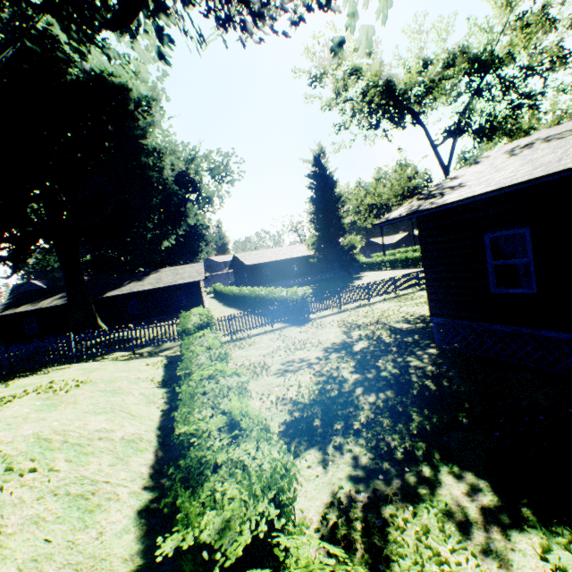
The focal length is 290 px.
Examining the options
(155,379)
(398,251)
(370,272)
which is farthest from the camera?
(398,251)

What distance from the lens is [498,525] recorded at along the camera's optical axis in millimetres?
3588

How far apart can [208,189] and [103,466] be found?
2570 cm

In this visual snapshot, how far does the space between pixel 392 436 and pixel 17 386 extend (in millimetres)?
11162

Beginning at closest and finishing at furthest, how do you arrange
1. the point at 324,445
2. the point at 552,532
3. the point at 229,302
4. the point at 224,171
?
the point at 552,532, the point at 324,445, the point at 224,171, the point at 229,302

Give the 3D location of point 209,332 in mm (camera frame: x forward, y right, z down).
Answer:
(9820, -2624, 1580)

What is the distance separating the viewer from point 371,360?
9.56 m

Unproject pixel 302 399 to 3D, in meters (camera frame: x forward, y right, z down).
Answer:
(7.71, 0.45, 3.07)

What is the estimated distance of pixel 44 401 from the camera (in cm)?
718

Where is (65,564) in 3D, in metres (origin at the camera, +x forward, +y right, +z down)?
(3.73, -2.88, 3.64)

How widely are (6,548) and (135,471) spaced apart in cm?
195

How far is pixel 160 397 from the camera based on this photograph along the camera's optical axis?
8664mm

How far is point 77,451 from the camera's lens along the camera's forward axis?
5.40 m

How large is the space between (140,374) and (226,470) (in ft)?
30.3

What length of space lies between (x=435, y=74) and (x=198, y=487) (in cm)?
2726

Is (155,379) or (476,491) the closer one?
(476,491)

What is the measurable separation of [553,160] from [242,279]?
43.4m

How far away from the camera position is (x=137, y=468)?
18.1ft

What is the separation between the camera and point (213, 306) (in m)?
36.5

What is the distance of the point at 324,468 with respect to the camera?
505 centimetres

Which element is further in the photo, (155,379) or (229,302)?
(229,302)

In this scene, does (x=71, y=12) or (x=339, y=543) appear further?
(x=71, y=12)

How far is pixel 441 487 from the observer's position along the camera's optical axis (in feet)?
14.0
